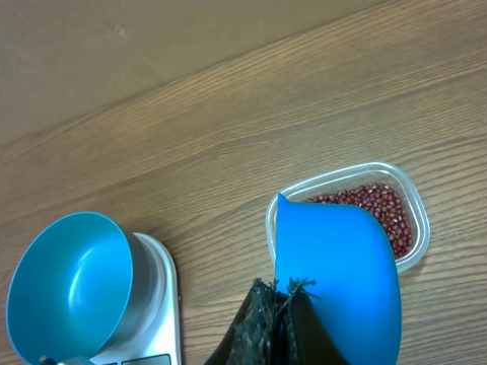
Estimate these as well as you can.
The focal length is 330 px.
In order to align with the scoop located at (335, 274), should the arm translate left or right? right
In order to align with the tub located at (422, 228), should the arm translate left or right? right
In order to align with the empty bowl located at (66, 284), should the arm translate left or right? left
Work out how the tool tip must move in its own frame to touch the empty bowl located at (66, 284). 28.7 cm left; 22.7 cm down; 25.6 cm forward
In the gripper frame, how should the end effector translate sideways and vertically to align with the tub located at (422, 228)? 13.0 cm right; 10.2 cm down
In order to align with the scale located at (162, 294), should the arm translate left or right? left
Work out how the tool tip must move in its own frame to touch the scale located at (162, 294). 15.5 cm left; 22.6 cm down; 23.9 cm forward
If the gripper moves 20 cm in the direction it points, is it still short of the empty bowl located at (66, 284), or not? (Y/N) Y
